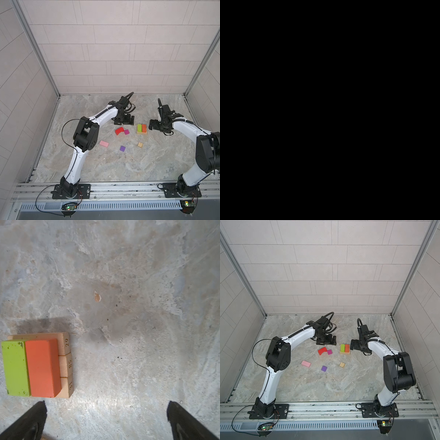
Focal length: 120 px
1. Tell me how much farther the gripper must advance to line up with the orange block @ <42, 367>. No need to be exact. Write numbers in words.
Five centimetres
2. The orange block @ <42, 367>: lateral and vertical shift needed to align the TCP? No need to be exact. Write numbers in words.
Seven centimetres left / zero centimetres up
